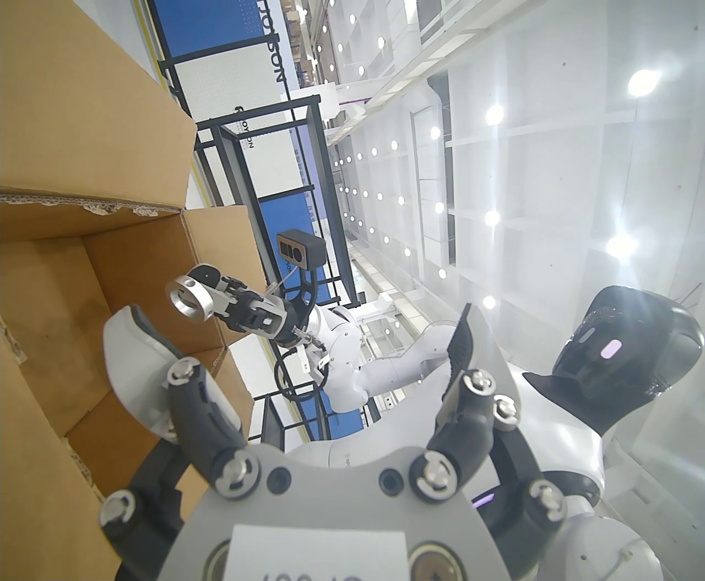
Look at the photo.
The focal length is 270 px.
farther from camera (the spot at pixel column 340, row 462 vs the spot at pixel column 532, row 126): the spot at pixel column 532, row 126
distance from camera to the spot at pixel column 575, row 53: 3.27 m
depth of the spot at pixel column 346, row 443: 0.55 m
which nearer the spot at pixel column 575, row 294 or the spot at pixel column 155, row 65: the spot at pixel column 155, row 65
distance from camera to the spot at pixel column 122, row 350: 0.08 m
